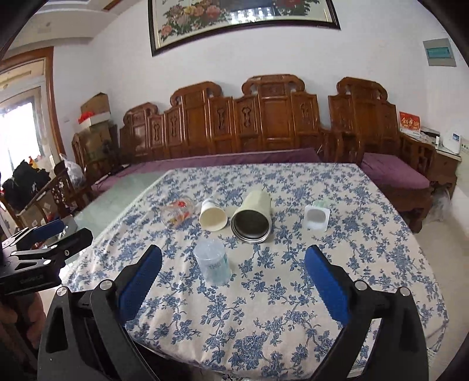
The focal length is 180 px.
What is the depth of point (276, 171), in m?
0.748
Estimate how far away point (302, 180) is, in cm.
65.0
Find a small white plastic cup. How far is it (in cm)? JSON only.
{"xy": [209, 250], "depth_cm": 30.1}
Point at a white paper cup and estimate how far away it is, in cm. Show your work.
Location: (212, 219)
Opposite edges: (211, 231), (216, 203)
Size in the image = √((216 - 211)² + (231 - 203)²) = 28 px
Real size ≈ 7.6 cm
Depth = focal length × real size / size in the image = 180 × 7.6 / 28 = 48.9 cm
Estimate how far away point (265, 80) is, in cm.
123.4
